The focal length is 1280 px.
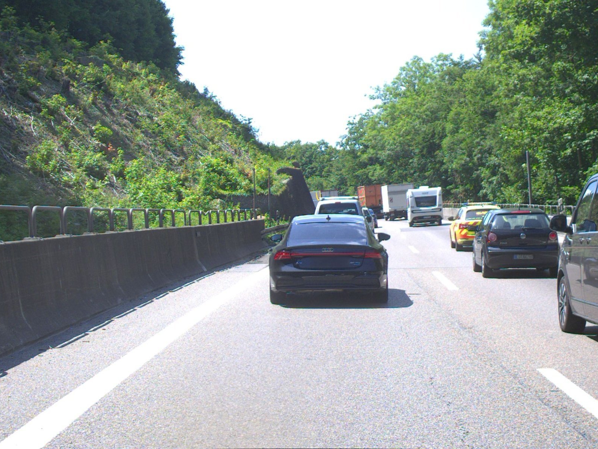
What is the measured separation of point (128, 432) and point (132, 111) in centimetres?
6352

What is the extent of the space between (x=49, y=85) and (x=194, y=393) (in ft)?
183

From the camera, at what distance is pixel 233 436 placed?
28.2 ft

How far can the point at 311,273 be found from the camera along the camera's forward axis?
62.6ft

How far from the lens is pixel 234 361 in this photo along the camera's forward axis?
42.6 ft

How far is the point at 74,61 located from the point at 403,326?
2285 inches

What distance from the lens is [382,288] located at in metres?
19.1

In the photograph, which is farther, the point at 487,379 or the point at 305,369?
the point at 305,369

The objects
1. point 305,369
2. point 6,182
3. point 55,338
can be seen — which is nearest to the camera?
point 305,369

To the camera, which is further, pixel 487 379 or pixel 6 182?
pixel 6 182

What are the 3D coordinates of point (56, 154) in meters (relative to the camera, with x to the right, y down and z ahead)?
(-9.84, -2.84, 52.09)

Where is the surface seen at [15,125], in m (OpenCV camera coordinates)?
(-12.70, -4.42, 57.40)

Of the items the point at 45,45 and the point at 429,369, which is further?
the point at 45,45

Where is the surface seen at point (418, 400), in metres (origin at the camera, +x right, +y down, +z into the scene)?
(0.95, 1.40, 10.24)

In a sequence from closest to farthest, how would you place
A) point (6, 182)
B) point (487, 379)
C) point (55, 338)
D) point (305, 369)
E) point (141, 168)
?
point (487, 379)
point (305, 369)
point (55, 338)
point (6, 182)
point (141, 168)

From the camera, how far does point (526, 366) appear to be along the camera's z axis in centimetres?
1242

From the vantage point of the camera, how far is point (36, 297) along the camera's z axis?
14659mm

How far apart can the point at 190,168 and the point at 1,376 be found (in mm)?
57113

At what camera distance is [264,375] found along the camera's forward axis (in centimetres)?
1185

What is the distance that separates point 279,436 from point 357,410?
1.23 m

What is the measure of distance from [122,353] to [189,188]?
159ft

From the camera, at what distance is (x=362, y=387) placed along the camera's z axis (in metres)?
11.0

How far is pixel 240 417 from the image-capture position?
9.42 metres
